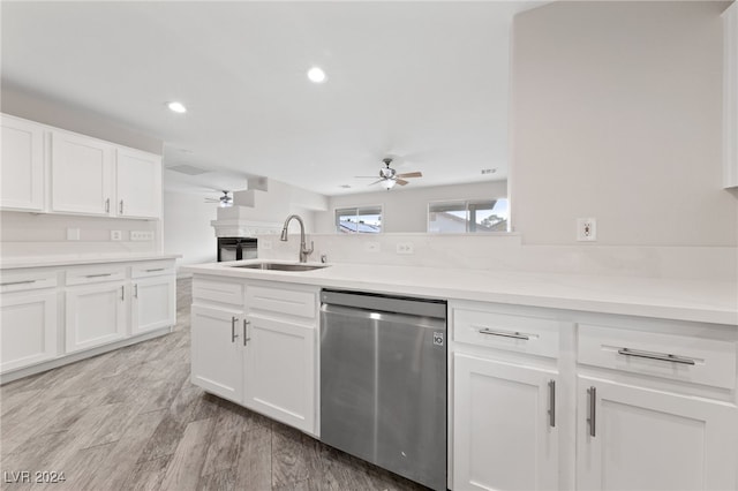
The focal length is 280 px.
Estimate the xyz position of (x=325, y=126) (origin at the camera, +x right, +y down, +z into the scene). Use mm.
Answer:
(-530, -1464, 3389)

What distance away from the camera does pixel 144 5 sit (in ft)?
5.27

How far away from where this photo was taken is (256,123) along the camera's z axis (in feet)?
10.8

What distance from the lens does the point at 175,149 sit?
4.05 metres

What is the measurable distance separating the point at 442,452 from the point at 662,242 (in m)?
1.41

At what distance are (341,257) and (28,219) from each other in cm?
298

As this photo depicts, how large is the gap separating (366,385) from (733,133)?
1913mm

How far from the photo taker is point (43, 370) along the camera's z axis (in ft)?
7.43

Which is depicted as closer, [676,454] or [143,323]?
[676,454]

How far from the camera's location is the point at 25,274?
6.94 ft

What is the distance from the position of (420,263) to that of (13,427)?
255 centimetres

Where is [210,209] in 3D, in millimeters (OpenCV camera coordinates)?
(-4823, -1105, 8406)

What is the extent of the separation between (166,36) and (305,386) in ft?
7.89

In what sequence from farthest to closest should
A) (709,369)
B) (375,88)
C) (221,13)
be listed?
(375,88)
(221,13)
(709,369)

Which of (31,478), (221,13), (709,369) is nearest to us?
(709,369)

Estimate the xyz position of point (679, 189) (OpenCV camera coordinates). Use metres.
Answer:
(1.46, -0.26, 1.30)

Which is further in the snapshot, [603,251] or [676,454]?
[603,251]

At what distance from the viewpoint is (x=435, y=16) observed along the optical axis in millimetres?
1707

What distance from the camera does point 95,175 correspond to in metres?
2.73

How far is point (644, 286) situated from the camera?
1079 millimetres

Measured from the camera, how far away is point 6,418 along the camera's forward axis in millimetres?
1666

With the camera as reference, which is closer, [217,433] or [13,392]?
[217,433]

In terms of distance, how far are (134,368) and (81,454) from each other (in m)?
1.10
